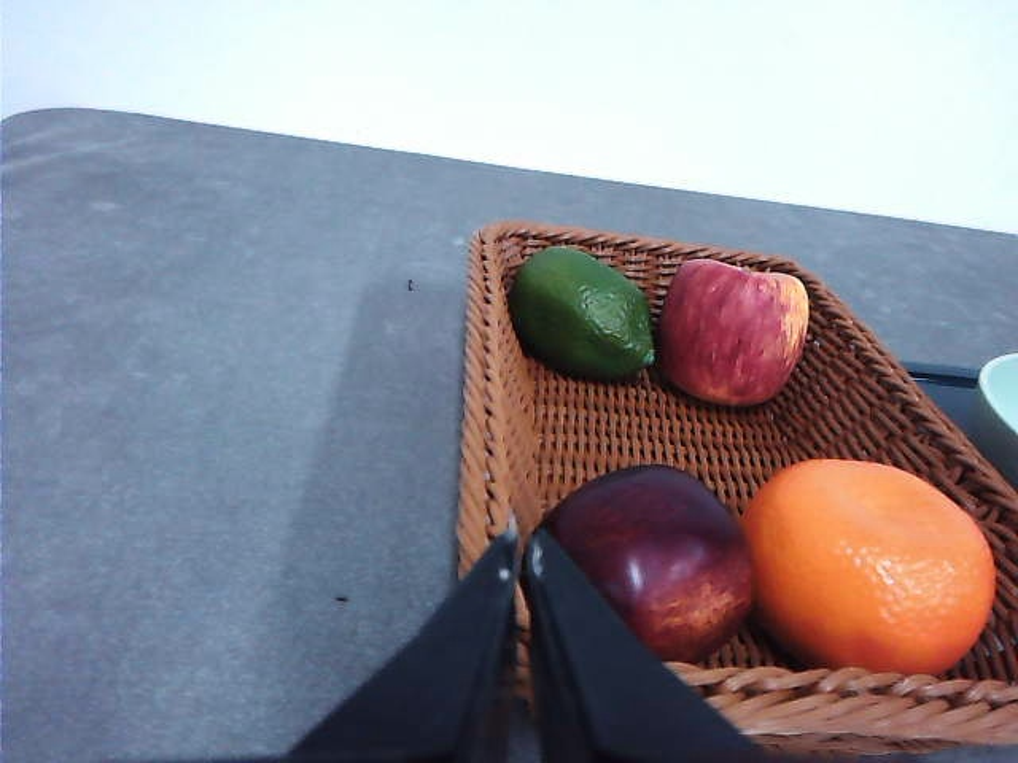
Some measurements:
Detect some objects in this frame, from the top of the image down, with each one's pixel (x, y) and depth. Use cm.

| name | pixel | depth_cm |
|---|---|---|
| green avocado | [581, 317] | 34.9 |
| red apple | [729, 334] | 33.6 |
| brown wicker basket | [532, 434] | 32.4 |
| red apple | [657, 544] | 20.0 |
| orange fruit | [870, 566] | 21.1 |

